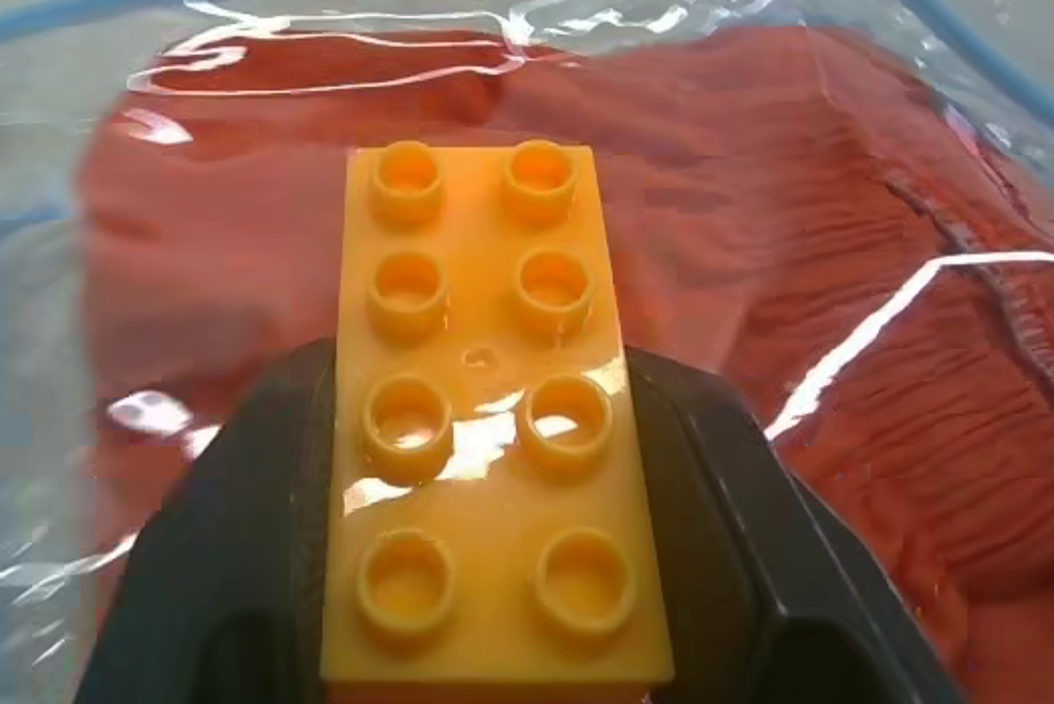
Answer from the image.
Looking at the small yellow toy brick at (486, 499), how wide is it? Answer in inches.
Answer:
1.2 in
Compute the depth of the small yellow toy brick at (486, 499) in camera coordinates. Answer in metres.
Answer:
0.078 m
